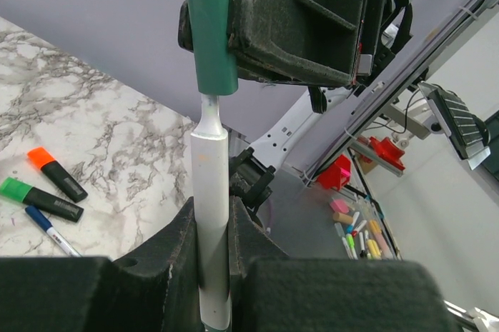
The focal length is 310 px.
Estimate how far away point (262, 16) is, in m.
0.09
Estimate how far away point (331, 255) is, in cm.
69.4
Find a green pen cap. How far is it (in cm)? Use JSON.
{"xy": [13, 189], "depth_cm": 40.4}
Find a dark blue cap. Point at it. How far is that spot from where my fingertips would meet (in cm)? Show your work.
Where the fingertips would meet: pixel (215, 203), depth ≈ 14.9 cm
Dark blue cap: pixel (32, 210), depth ≈ 40.2 cm
Forward = object depth - fingertip depth = 40.2 - 14.9 = 25.3 cm
Right of the fingertips ≈ -25.2 cm
Down from the fingertips ≈ 4.3 cm
Total distance = √(forward² + right² + down²) = √(25.3² + (-25.2)² + 4.3²) = 36.0 cm
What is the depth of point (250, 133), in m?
0.85
